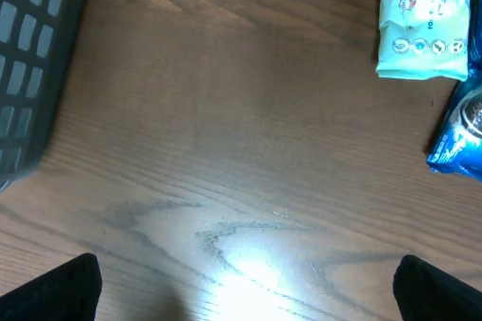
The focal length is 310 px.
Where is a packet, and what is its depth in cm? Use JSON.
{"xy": [424, 27], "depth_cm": 25.8}
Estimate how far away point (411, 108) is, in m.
0.299
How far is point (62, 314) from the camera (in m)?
0.081
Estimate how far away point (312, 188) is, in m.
0.306
